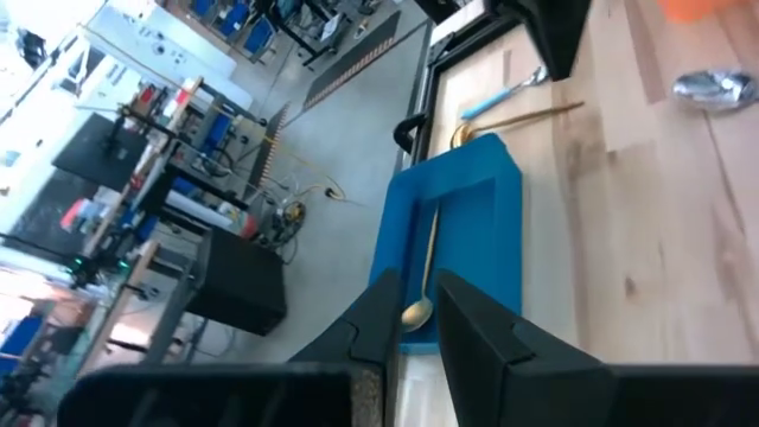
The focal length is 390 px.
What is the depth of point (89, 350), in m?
2.264
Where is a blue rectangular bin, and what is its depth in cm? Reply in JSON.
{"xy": [467, 179], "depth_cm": 53.6}
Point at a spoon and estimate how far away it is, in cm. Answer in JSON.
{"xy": [718, 90], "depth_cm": 34.4}
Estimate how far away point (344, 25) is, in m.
4.355
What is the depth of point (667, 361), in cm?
29.3
